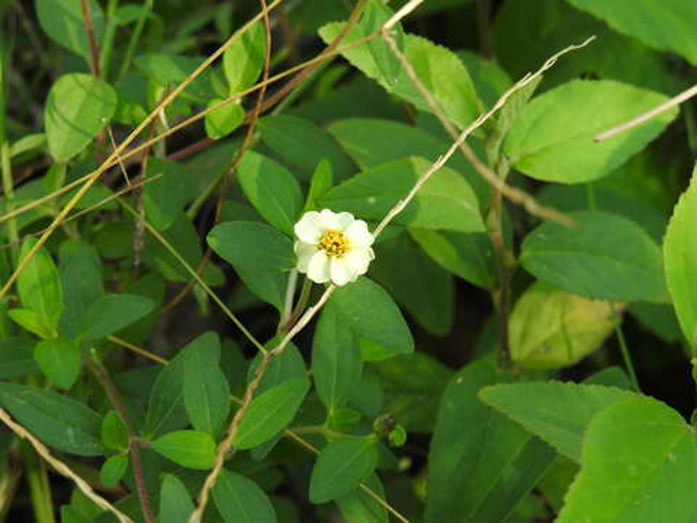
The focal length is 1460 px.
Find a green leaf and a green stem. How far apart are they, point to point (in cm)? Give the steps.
Green leaf: at (574, 132), depth ≈ 33.3 cm
Green stem: at (625, 349), depth ≈ 34.7 cm
Difference in the image plane ≈ 5.2 cm
Depth difference = 34.7 - 33.3 = 1.4 cm
Total distance = sqrt(difference in the image plane^2 + depth difference^2) = sqrt(5.2^2 + 1.4^2) = 5.4 cm
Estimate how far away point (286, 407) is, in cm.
29.4
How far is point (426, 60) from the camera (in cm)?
33.6
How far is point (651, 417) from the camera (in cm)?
29.3
